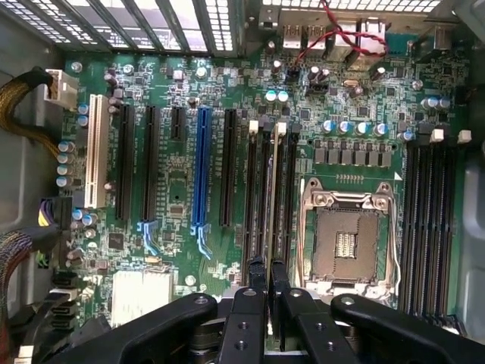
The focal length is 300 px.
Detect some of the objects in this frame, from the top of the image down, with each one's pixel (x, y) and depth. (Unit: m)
red wire: [337, 29]; 0.205 m
black expansion slot: [178, 114]; 0.227 m
green motherboard: [351, 125]; 0.232 m
black memory slot: [229, 131]; 0.224 m
black memory slot: [151, 134]; 0.226 m
black memory slot: [266, 138]; 0.228 m
black memory slot: [125, 155]; 0.228 m
black memory slot: [451, 156]; 0.228 m
black memory slot: [251, 160]; 0.231 m
white expansion slot: [96, 163]; 0.221 m
black memory slot: [436, 190]; 0.227 m
black expansion slot: [289, 205]; 0.231 m
blue expansion slot: [198, 228]; 0.220 m
multicolored cable bundle: [16, 246]; 0.162 m
black memory slot: [420, 249]; 0.229 m
black memory slot: [276, 252]; 0.232 m

